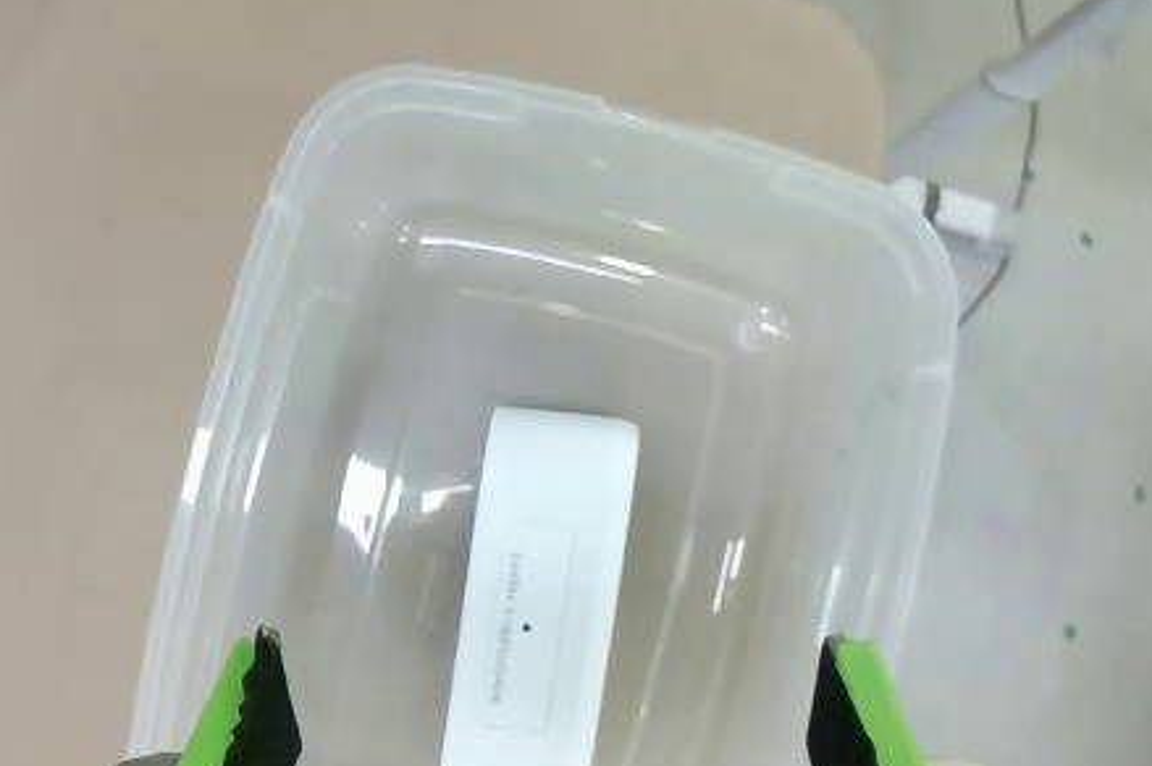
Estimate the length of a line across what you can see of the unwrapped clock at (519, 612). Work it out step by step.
Physical size ≈ 4.5 cm
Edges: (464, 605), (612, 626)
Size in the image = √((612 - 464)² + (626 - 605)²) = 149 px
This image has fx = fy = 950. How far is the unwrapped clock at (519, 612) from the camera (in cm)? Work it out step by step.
Depth = focal length × physical size / size in the image = 950 × 4.5 / 149 = 28.7 cm
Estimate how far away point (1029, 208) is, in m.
1.282
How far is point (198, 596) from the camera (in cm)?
26.5
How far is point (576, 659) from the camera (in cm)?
27.8
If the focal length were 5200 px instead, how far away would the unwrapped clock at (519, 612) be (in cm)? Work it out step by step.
Depth = focal length × physical size / size in the image = 5200 × 4.5 / 149 = 157.0 cm
